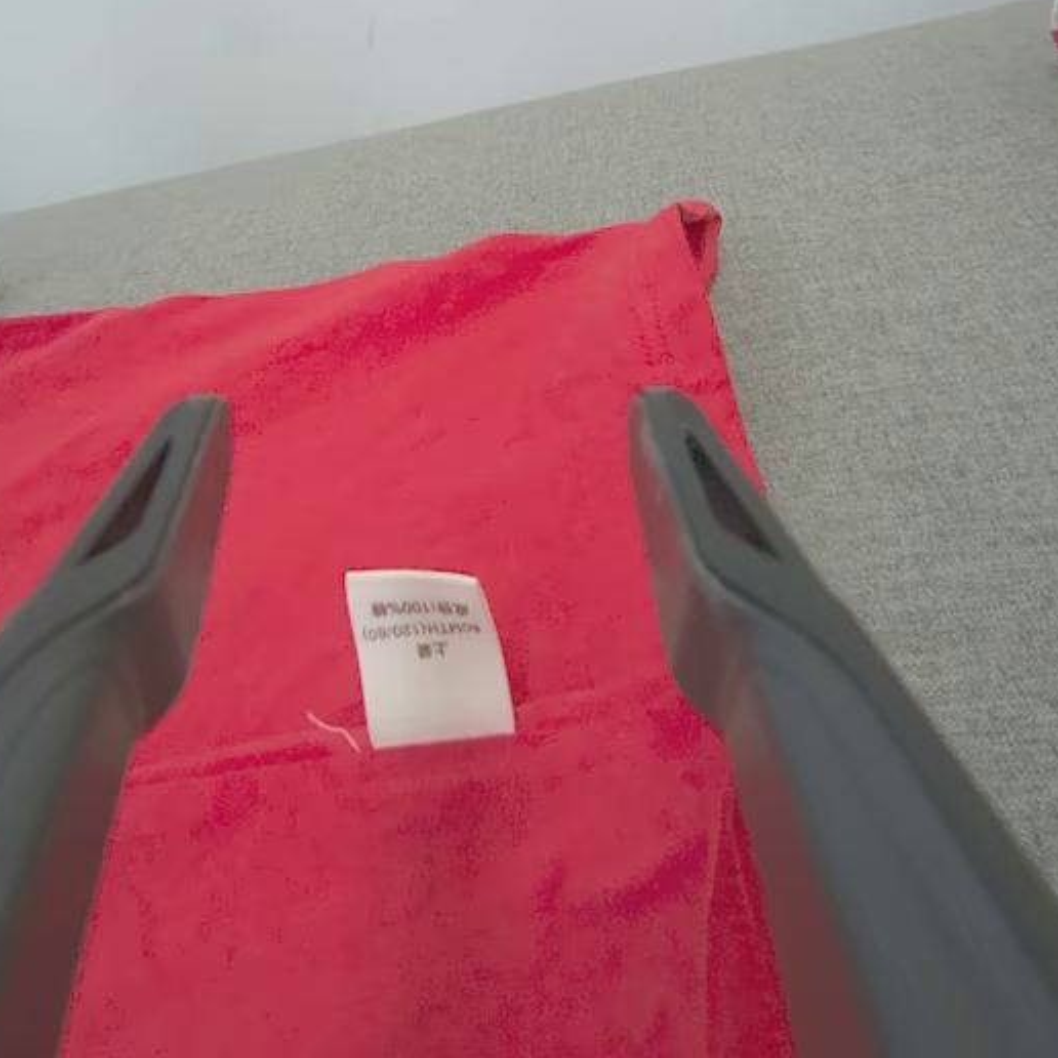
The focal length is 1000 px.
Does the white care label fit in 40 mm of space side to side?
Yes.
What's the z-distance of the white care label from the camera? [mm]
~177 mm.
